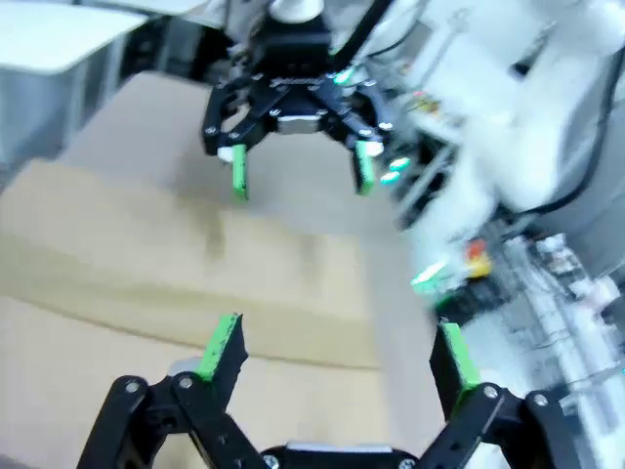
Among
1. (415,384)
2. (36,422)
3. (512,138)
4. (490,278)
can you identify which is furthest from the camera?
(490,278)

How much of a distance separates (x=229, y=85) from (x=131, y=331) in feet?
0.66

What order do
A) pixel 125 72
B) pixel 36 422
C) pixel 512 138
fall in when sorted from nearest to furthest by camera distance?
1. pixel 36 422
2. pixel 512 138
3. pixel 125 72

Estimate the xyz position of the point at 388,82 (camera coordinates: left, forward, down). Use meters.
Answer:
(-0.449, 1.951, -0.939)

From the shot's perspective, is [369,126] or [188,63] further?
[188,63]

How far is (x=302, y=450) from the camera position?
78 millimetres

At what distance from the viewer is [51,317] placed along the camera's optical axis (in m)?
0.19

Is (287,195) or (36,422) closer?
(36,422)

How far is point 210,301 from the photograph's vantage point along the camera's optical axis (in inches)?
10.02

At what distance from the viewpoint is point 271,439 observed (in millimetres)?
199

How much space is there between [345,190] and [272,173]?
14.5 cm

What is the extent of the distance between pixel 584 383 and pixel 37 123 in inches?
83.66

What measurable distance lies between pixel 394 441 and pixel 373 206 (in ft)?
1.40

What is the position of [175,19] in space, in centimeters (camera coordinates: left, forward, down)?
(98.5, 206.0, -157.5)

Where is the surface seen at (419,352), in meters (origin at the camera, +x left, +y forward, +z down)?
(-0.148, 0.462, 0.156)

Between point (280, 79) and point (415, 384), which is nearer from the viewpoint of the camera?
point (280, 79)

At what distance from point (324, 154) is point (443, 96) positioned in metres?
1.26

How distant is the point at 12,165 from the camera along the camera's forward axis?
118.0cm

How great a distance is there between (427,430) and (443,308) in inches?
13.66

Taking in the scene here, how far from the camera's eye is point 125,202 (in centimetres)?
27.9

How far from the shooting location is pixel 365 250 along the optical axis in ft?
1.84

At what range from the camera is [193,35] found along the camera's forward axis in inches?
97.94

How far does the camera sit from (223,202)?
492mm
